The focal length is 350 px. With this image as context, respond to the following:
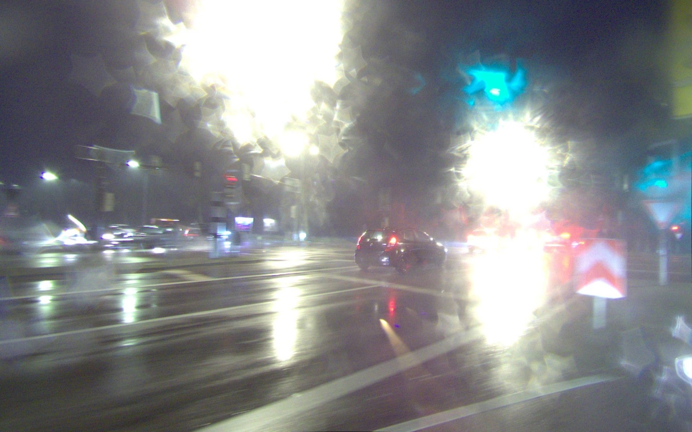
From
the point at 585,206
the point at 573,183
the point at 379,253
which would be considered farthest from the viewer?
the point at 585,206

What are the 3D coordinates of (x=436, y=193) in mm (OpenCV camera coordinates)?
(10445, -2849, 42086)

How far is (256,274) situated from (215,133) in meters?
6.79

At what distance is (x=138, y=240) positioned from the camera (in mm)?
19104

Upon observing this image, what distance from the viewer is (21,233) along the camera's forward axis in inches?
769

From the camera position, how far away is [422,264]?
12.6m

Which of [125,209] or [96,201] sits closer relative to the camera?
[96,201]

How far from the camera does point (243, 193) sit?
4943cm

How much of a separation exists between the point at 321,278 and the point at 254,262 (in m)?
4.34

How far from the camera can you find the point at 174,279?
28.5 ft

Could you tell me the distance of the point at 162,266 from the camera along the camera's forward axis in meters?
11.6

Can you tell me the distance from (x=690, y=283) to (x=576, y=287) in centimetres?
648

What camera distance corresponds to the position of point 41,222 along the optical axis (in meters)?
20.2

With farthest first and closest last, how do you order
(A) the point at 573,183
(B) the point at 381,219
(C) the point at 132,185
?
(C) the point at 132,185 > (B) the point at 381,219 > (A) the point at 573,183

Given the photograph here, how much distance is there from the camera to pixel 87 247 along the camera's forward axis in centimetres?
2117

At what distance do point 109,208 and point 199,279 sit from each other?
1827 centimetres

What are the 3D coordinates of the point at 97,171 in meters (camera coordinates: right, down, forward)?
(-15.80, -2.87, 22.31)

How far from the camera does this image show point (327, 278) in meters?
9.28

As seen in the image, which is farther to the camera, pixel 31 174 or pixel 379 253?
pixel 31 174

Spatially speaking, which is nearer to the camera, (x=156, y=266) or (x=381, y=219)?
(x=156, y=266)

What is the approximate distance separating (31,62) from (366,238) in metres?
9.74

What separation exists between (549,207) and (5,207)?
25.4 m

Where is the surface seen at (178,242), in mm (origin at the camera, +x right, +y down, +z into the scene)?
(-9786, 1308, 20393)
